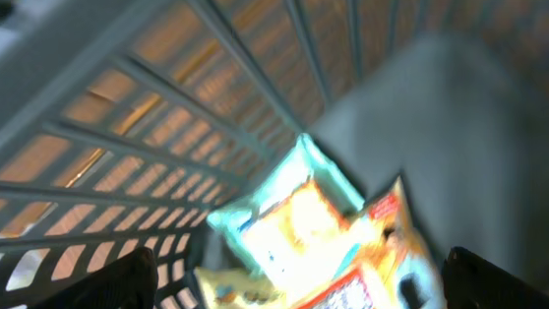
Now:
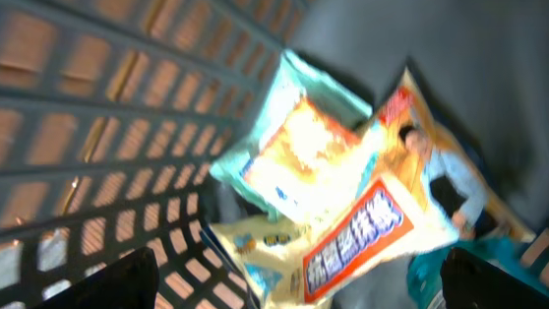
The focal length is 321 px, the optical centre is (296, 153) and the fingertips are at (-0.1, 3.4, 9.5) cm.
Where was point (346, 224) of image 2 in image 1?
[322, 300]
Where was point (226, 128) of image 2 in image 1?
[226, 182]
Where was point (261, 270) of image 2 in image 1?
out of view
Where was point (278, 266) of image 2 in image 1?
out of view
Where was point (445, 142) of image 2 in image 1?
[418, 249]
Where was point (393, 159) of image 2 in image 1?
[373, 253]
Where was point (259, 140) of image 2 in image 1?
[261, 203]
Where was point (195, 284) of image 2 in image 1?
out of view
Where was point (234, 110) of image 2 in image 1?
[238, 168]
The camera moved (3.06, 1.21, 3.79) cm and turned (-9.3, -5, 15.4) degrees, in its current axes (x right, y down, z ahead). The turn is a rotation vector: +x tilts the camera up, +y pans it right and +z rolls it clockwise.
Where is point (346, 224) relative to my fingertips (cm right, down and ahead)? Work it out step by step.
In image 1: (322, 300)
Lens distortion: small
Corrected for the turn = (322, 300) rotated by (9.3, 5, -15.4) degrees = (378, 228)
Disparity in x = 378 - 346 = 32 px
Pixels from centre = 378 - 296 = 82 px
Depth = (focal length * move right - pixels from centre * move ahead) / disparity = (321 * 3.06 - 82 * 3.79) / 32 = (982.26 - 310.78) / 32 = 671.48 / 32 = 21.0 cm
Right of the camera = (x - centre x) * depth / focal length = (346 - 296) * 21.0 / 321 = 3.3 cm
Down from the camera = (y - centre y) * depth / focal length = (224 - 153) * 21.0 / 321 = 4.6 cm
From the fingertips = (right, down, depth) - fingertips = (3.3, 4.6, 21.0) - (-0.1, 3.4, 9.5) = (3.4, 1.2, 11.5) cm
Would closing now pinch that exact spot? no
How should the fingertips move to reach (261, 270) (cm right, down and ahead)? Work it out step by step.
In image 1: out of view, so can't triangulate
Depth: about 22.5 cm
Right of the camera = (x - centre x) * depth / focal length = (261 - 296) * 22.5 / 321 = -2.5 cm
Down from the camera = (y - centre y) * depth / focal length = (270 - 153) * 22.5 / 321 = 8.2 cm
From the fingertips = (right, down, depth) - fingertips = (-2.5, 8.2, 22.5) - (-0.1, 3.4, 9.5) = (-2.4, 4.8, 13.0) cm
Would closing now pinch that exact spot? no
